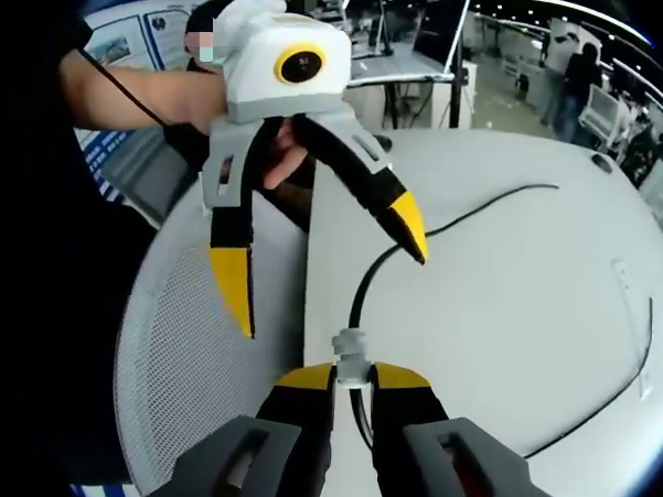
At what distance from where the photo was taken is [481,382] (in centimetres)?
18.8

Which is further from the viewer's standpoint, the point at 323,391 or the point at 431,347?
the point at 431,347

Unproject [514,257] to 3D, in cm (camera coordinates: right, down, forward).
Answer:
(26.7, 1.2, 26.5)

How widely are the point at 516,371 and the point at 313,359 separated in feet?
0.809

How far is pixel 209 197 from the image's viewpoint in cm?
11.4

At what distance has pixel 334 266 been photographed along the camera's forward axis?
31.8 centimetres

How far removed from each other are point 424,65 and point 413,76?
119 mm

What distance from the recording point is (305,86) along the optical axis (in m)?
0.109

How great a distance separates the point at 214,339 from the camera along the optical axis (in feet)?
0.732

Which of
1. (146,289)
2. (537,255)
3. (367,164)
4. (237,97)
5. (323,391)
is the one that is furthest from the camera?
(537,255)

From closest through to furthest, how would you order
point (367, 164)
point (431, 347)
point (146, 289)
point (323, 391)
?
point (323, 391), point (367, 164), point (146, 289), point (431, 347)

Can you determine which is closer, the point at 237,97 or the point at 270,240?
the point at 237,97

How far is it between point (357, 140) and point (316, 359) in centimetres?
22.8

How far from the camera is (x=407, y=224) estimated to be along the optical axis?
0.145 metres

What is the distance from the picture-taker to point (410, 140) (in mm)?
477

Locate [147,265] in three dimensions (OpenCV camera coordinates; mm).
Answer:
(-192, 16, 187)

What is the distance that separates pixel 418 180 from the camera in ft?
1.284

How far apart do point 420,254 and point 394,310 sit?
0.137 metres

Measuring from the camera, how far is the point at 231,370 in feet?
0.726

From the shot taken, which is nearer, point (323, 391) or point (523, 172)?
point (323, 391)

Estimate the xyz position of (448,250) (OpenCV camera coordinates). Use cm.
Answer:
(16.2, 0.3, 29.7)

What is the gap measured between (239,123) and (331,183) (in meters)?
0.315

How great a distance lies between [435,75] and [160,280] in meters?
0.622
